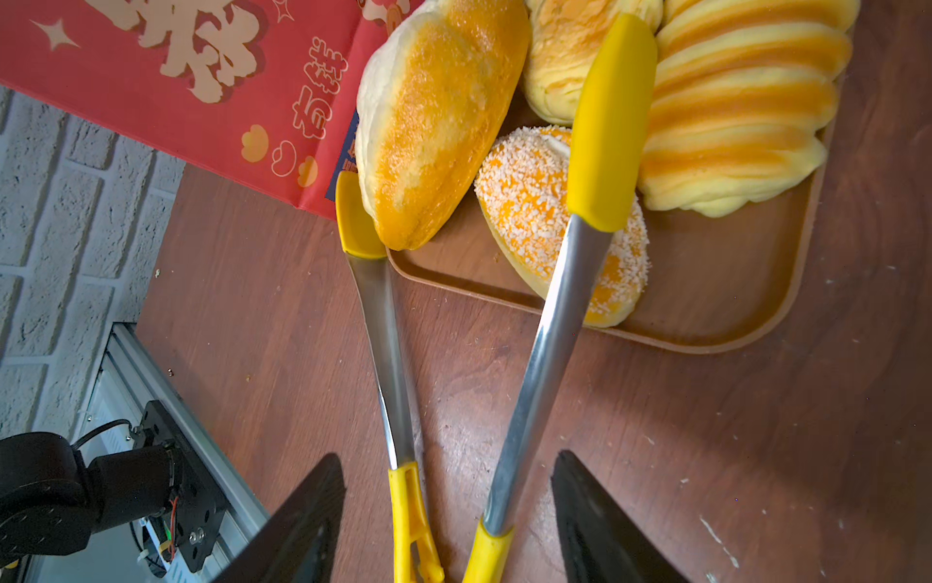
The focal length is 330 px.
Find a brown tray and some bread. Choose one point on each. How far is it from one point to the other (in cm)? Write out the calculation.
Brown tray: at (726, 265), depth: about 15.0 cm
Bread: at (438, 83), depth: about 15.2 cm
Difference across the image: about 15.4 cm
Depth difference = 15.2 - 15.0 = 0.2 cm
Straight-line distance = sqrt(difference across the image^2 + depth difference^2) = sqrt(15.4^2 + 0.2^2) = 15.4 cm
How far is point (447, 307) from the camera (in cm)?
22.0
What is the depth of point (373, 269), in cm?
22.5
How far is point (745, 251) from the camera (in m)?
0.147
